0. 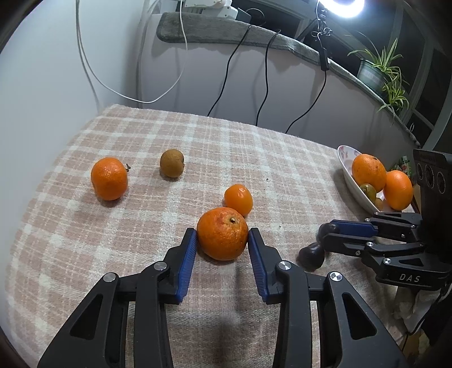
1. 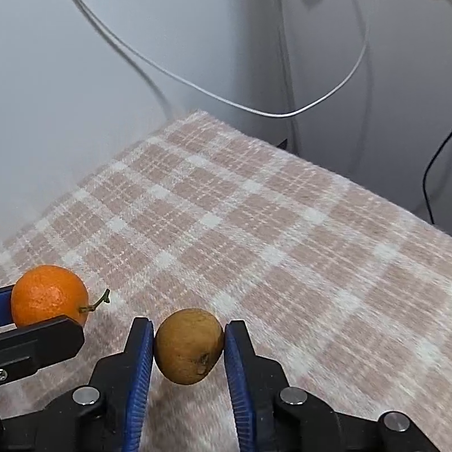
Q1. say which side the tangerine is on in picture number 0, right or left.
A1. Right.

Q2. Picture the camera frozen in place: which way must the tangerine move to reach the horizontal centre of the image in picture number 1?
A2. Right.

